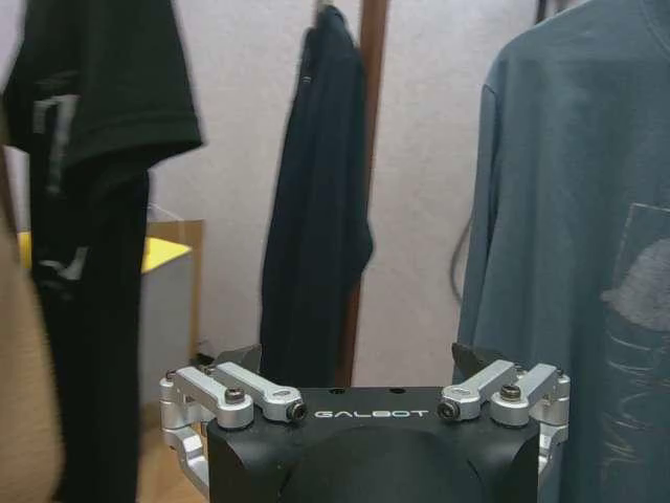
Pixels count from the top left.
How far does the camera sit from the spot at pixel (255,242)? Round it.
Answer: 1.6m
